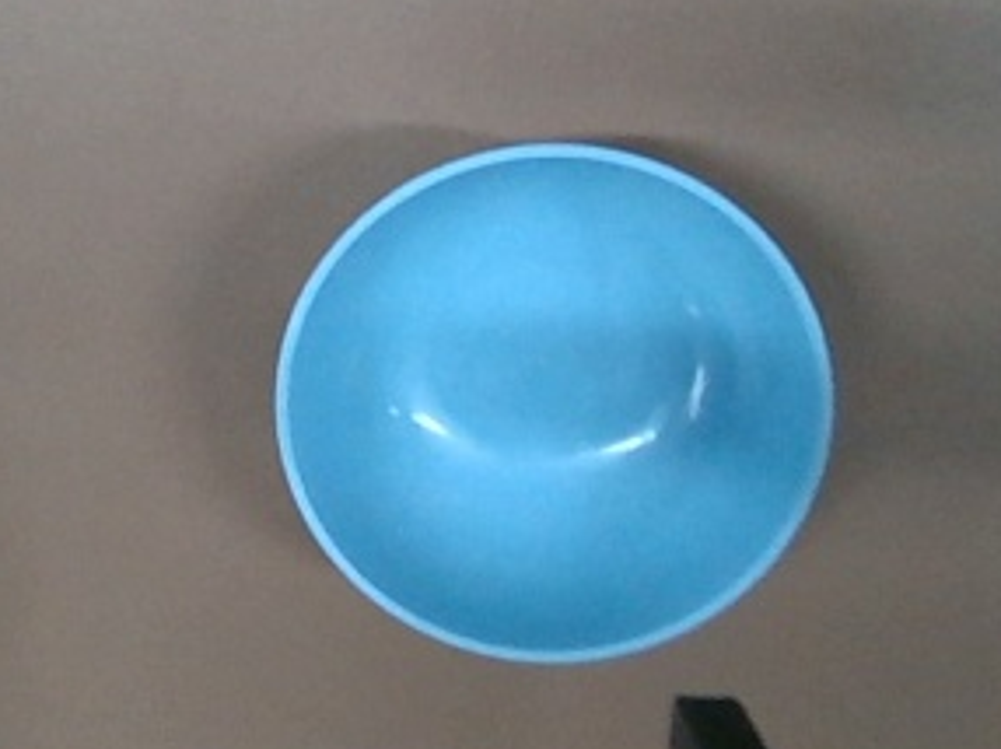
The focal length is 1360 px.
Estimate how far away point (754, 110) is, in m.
0.364
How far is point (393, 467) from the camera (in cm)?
37.3
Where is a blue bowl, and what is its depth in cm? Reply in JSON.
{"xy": [561, 397], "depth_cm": 37.9}
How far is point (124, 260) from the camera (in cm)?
39.2
